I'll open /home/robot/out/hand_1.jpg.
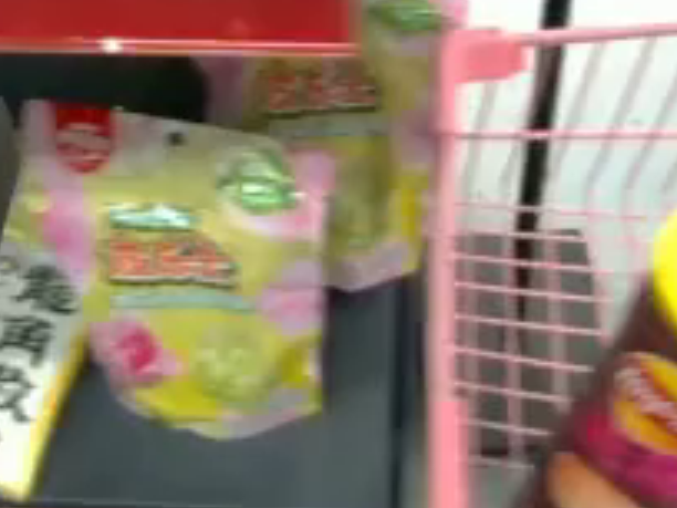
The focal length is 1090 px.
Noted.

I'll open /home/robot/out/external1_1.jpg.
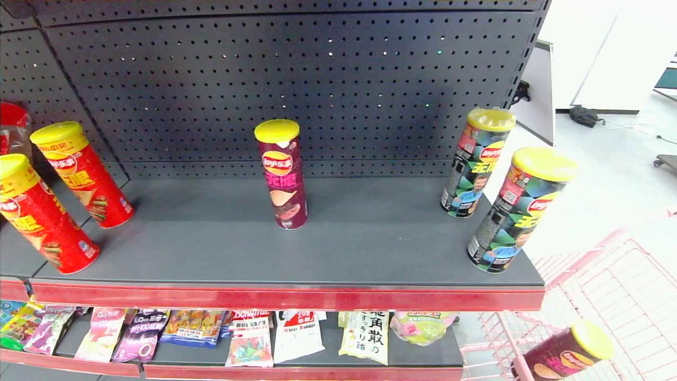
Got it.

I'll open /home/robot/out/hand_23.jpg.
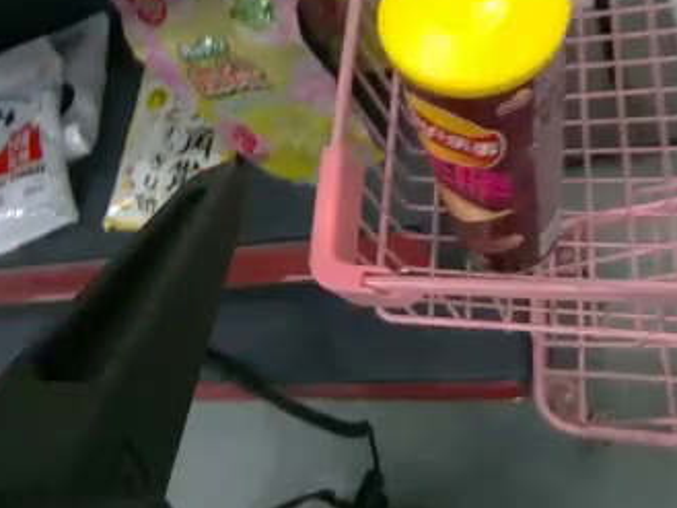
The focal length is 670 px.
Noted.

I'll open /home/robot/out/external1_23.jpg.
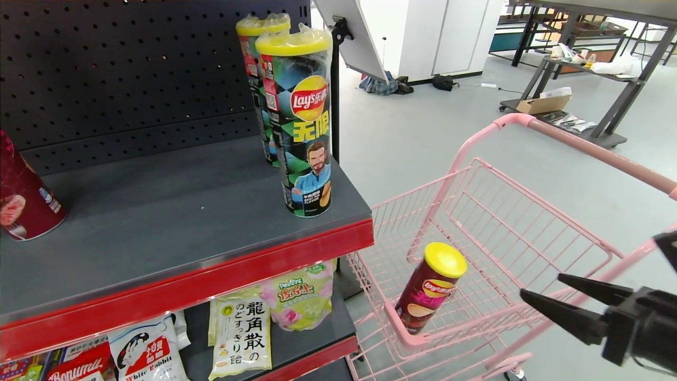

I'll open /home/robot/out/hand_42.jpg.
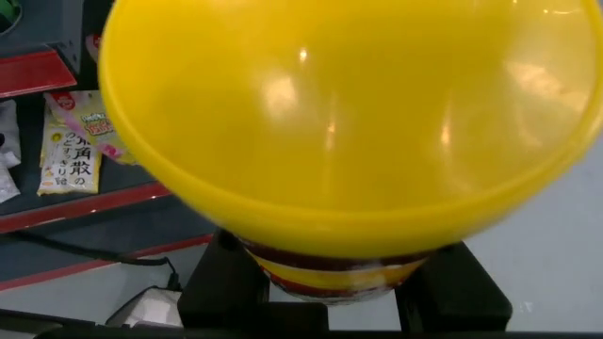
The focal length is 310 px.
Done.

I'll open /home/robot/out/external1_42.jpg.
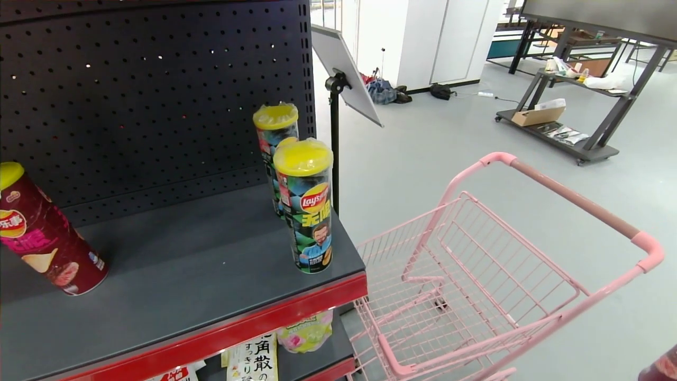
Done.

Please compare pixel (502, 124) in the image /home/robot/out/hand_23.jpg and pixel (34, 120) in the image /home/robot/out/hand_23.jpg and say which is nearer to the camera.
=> Pixel (502, 124) in the image /home/robot/out/hand_23.jpg.
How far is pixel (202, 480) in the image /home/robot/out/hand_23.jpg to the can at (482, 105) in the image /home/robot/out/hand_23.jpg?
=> 101.5 centimetres.
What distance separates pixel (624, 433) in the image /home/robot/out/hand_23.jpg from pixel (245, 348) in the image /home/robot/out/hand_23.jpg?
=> 57.0 centimetres.
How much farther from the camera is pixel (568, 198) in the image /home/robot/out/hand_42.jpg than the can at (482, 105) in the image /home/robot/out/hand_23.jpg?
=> 96.8 centimetres.
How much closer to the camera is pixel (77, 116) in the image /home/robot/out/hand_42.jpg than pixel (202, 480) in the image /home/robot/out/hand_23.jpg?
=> 51.8 centimetres.
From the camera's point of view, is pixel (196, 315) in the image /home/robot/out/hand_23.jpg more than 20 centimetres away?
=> No.
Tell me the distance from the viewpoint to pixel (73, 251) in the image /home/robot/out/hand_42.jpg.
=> 109.8 centimetres.
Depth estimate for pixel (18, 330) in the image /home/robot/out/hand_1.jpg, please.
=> 69.3 centimetres.
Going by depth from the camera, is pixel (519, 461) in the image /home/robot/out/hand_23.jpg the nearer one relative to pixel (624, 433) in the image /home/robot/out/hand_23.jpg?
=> No.
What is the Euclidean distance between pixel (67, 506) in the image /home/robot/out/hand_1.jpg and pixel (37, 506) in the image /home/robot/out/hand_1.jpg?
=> 1.7 centimetres.
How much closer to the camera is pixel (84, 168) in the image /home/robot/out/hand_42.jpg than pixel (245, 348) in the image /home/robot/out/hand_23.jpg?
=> 36.6 centimetres.
